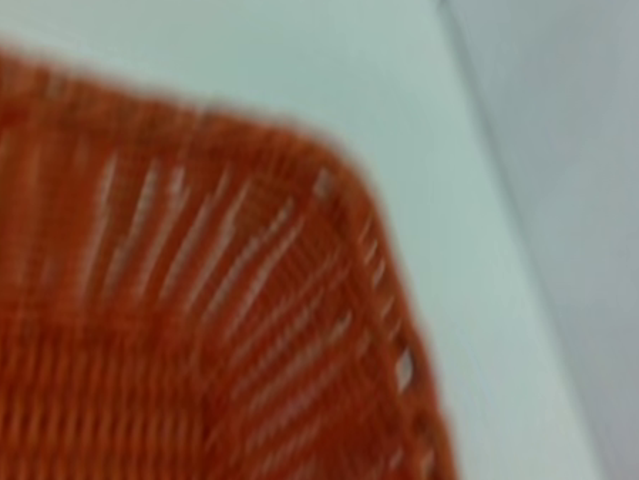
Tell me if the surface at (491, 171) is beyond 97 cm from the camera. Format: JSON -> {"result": false}
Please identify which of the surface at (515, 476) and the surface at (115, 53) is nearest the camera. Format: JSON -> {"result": "surface at (515, 476)"}
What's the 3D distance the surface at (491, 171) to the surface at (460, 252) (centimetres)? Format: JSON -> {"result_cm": 7.9}
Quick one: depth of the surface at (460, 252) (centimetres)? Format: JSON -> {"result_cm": 45.0}
